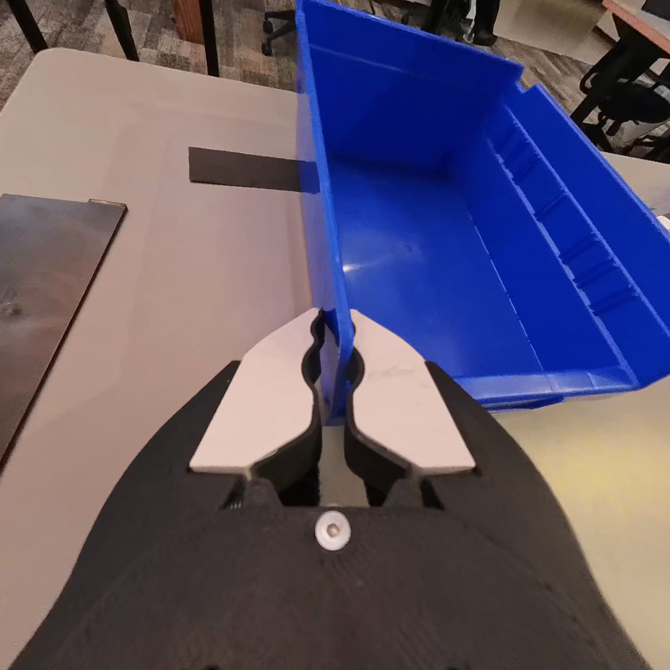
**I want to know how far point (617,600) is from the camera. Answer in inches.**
6.5 in

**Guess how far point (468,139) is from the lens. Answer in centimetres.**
29.8 cm

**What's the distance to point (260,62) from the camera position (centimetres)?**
189.8 cm

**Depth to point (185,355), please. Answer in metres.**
0.174 m

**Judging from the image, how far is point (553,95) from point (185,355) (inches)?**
177.0 in

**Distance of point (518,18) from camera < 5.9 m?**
Yep

